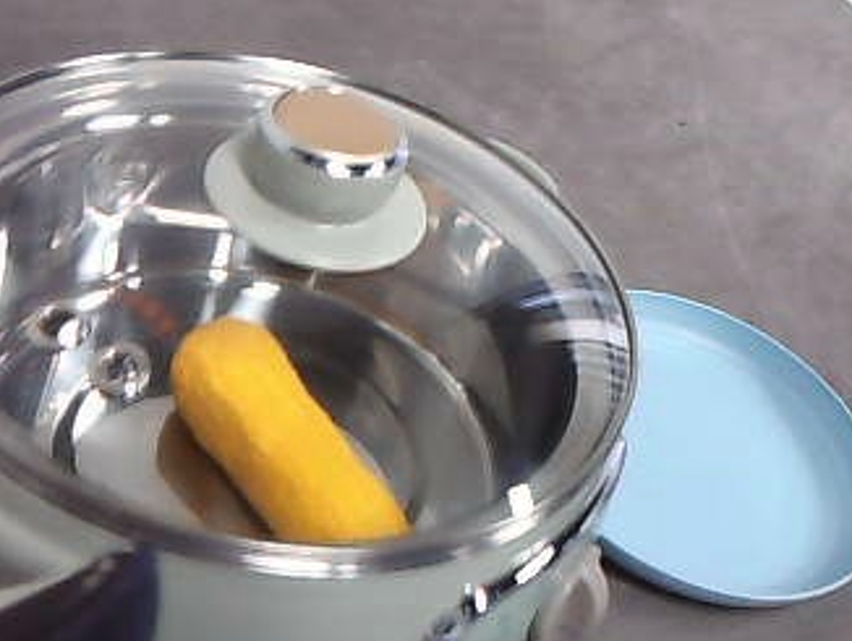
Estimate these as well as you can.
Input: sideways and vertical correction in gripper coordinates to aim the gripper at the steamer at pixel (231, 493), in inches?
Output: Left 4.7 inches, then down 5.2 inches
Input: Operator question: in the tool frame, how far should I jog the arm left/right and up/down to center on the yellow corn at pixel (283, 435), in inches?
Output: Left 3.8 inches, then down 4.1 inches
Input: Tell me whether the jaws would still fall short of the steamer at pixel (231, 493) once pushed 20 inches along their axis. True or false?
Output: False
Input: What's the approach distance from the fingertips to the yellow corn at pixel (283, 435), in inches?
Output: 10.1 inches
